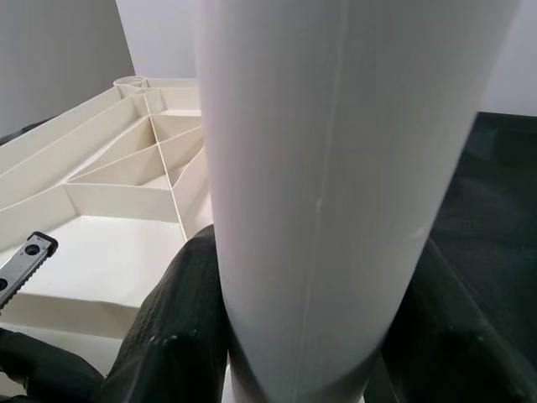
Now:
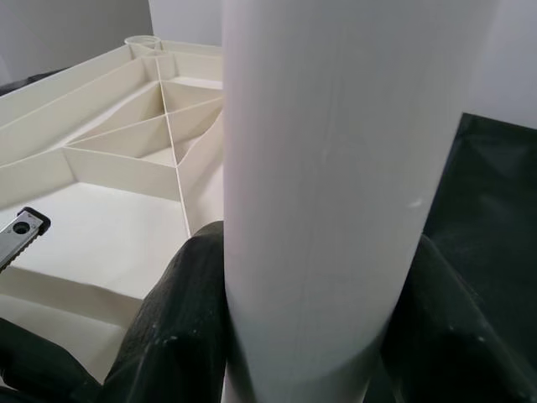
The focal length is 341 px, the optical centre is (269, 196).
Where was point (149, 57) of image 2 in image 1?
[138, 95]
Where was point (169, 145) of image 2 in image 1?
[163, 172]
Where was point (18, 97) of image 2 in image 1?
[19, 145]
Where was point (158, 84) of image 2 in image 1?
[148, 118]
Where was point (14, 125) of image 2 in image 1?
[19, 170]
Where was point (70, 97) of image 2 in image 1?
[67, 140]
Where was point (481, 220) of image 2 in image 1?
[461, 201]
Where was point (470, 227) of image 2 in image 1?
[452, 209]
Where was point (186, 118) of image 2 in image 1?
[177, 145]
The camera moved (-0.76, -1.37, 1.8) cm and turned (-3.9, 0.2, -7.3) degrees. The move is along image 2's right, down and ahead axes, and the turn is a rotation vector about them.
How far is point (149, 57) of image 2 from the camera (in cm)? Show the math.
Match in image 1: (138, 95)
Lens distortion: small
With the camera's turn undone = (138, 95) rotated by (3.9, -0.2, 7.3) degrees = (149, 53)
Disparity in y = 53 - 57 = -4 px, too small to triangulate
Depth ≈ 47.9 cm
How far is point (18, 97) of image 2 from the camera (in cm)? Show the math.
Match in image 1: (19, 145)
Lens distortion: small
With the camera's turn undone = (19, 145) rotated by (3.9, -0.2, 7.3) degrees = (23, 89)
Disparity in y = 89 - 97 = -8 px, too small to triangulate
Depth ≈ 33.0 cm
